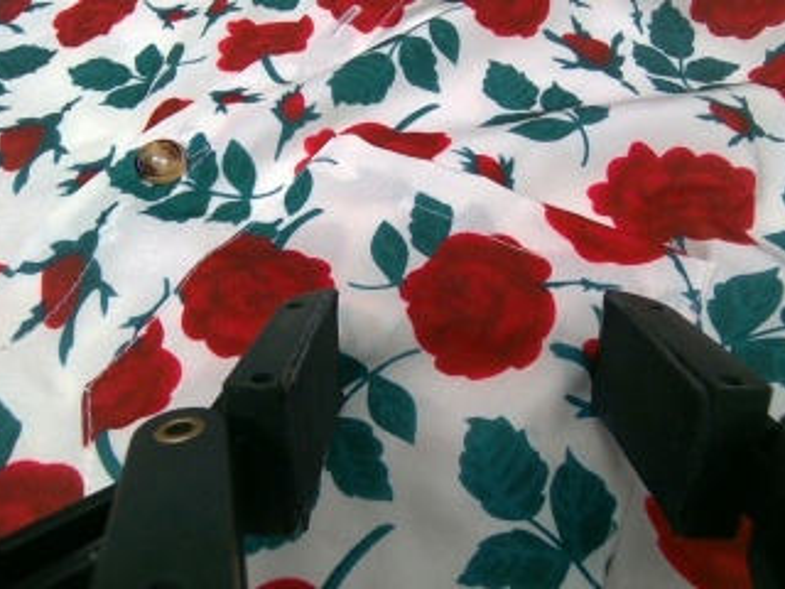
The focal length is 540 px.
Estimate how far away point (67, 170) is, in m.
0.140
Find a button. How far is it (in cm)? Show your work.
Position in the image: (160, 158)
Edge pixels: (136, 163), (185, 163)
Span in pixels = 185 − 136 = 49 px
Physical span ≈ 1.3 cm
Depth = focal length × physical span / span in pixels = 540 × 1.3 / 49 = 14.3 cm
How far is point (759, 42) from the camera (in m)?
0.163
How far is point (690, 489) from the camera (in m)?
0.068
